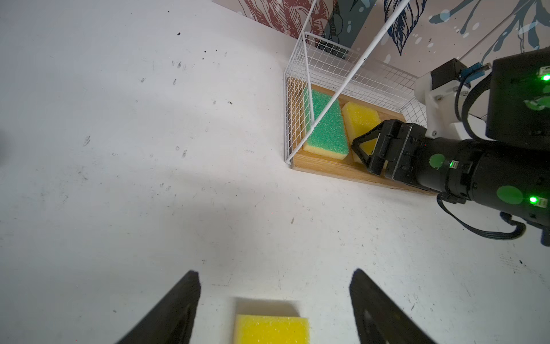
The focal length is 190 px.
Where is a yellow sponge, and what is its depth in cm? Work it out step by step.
Location: (256, 328)
Edge pixels: (234, 329), (308, 329)
Size in pixels = 308 - 234 = 74 px
Real size ≈ 6.9 cm
Distance from the camera = focal length * real size / size in pixels = 190 * 6.9 / 74 = 17.7 cm
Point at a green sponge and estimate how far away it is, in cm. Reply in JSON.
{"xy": [327, 141], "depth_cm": 28.6}
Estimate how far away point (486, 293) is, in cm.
30.4
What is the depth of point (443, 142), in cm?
21.4
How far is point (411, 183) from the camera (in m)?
0.240
